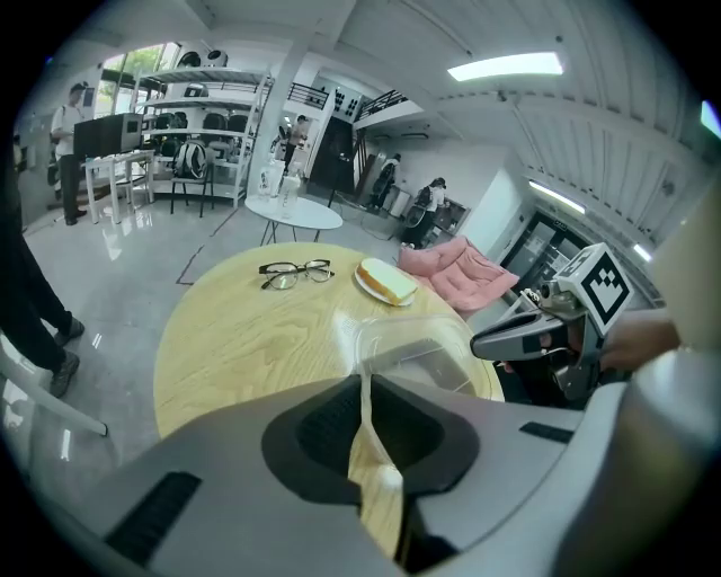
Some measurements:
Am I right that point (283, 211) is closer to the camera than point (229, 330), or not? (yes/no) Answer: No.
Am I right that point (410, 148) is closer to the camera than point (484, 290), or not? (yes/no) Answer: No.
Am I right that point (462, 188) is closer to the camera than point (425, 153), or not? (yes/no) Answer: Yes.
